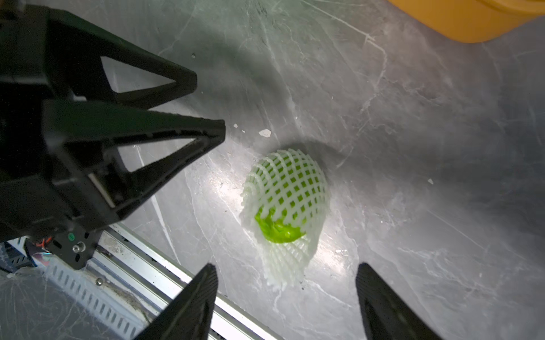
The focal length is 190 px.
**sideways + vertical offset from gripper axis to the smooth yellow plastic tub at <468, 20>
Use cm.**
Move the gripper 14.2cm to the right and 11.6cm up.

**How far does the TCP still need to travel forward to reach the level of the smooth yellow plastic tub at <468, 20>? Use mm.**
Approximately 115mm.

